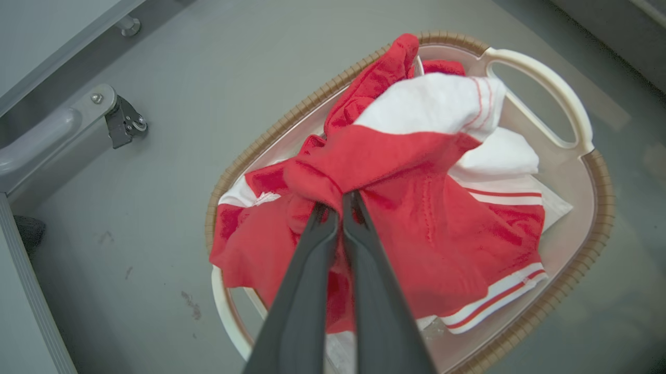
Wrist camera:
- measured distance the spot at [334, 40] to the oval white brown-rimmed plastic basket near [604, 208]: 15 inches.
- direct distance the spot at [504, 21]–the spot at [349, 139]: 17 inches.
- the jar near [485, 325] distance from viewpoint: Not in view.
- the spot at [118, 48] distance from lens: 17 inches.
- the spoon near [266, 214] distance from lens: Not in view.
